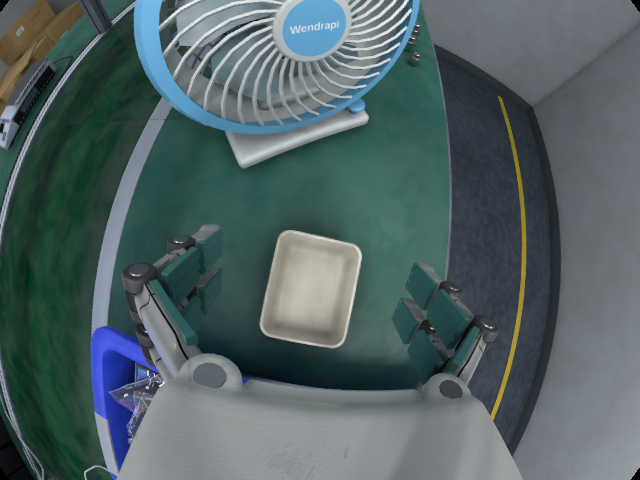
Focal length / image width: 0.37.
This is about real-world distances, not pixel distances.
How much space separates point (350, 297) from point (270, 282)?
2.93 inches

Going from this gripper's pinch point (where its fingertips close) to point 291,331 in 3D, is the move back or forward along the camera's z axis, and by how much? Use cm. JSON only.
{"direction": "forward", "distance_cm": 6.8}

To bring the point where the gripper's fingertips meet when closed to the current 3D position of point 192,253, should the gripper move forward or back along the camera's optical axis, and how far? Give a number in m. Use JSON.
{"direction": "back", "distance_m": 0.052}

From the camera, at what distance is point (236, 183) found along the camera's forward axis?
245mm

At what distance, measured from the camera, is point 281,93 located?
6.83 inches

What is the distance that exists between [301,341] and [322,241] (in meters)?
0.10

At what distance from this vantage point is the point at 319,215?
25.2cm

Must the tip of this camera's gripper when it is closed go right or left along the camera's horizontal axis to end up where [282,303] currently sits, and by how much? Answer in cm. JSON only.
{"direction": "left", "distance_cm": 3.5}

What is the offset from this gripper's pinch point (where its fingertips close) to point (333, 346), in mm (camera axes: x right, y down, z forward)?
(15, 73, 56)

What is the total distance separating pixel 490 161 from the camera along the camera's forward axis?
125.2cm

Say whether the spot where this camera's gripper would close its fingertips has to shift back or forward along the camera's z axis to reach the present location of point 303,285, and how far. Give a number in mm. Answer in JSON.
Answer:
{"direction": "forward", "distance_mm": 88}

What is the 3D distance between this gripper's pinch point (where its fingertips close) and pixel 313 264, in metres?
0.09

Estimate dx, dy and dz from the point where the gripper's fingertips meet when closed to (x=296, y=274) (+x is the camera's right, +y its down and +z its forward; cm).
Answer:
(-2.1, 1.0, 8.9)

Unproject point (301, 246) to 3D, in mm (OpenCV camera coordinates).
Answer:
(-19, 7, 238)

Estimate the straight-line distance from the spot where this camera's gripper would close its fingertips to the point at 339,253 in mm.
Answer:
97

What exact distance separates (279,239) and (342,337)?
108 mm

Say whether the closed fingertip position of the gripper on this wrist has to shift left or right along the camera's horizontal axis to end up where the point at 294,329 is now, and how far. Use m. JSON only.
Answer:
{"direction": "left", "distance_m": 0.022}

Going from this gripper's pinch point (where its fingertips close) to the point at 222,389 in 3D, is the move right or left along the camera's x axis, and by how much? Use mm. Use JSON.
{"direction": "left", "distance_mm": 18}

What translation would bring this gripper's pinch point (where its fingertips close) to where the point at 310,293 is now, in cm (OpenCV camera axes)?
(-0.7, 2.9, 8.8)

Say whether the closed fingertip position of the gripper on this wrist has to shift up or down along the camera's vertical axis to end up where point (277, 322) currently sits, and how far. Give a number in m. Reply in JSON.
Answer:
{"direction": "down", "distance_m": 0.057}
